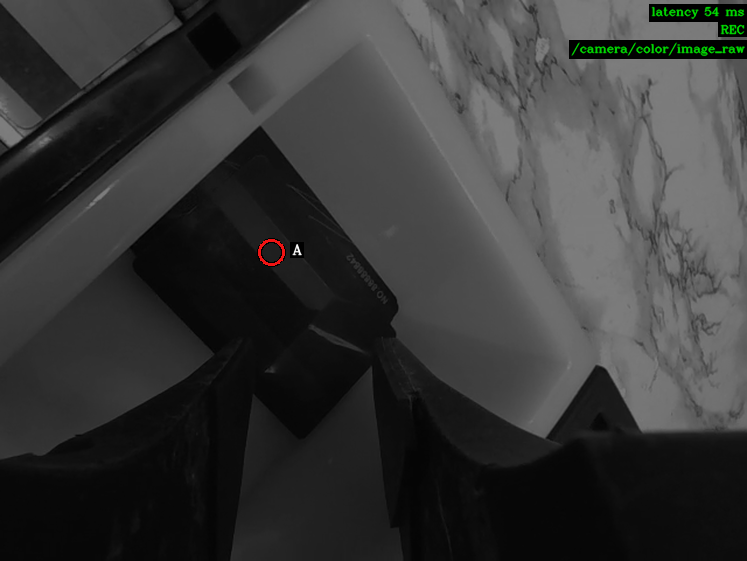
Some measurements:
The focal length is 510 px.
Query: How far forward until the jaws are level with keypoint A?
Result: 34 mm
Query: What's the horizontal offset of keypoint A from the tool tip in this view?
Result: 15 mm to the left
